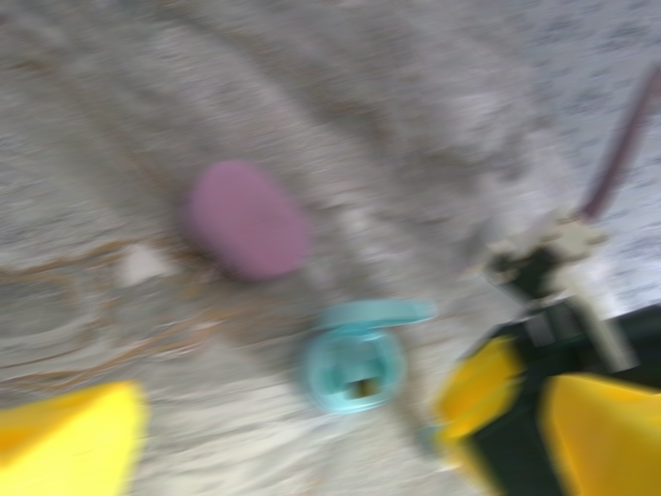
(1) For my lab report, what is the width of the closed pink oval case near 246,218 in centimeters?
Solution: My estimate is 5.7cm.
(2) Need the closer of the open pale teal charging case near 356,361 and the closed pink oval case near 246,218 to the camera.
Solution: The closed pink oval case sits closer.
